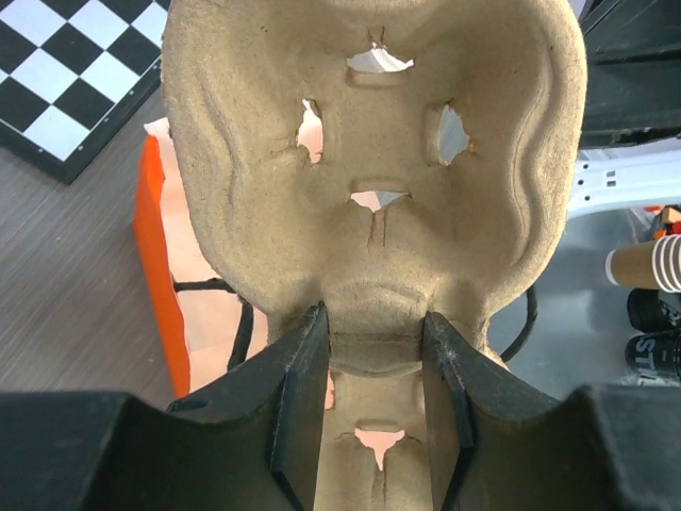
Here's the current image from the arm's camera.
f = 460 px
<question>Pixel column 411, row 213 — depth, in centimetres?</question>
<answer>15.3</answer>
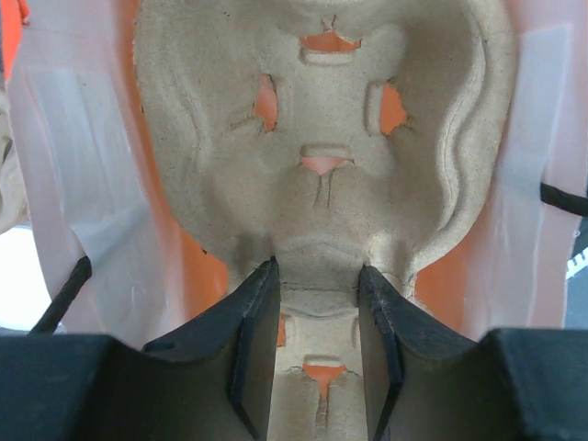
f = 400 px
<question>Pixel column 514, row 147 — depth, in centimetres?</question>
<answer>11.0</answer>
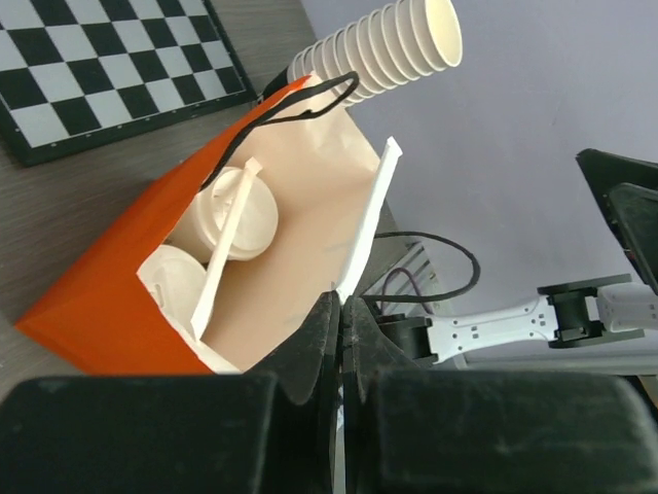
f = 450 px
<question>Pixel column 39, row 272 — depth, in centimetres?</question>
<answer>41.9</answer>
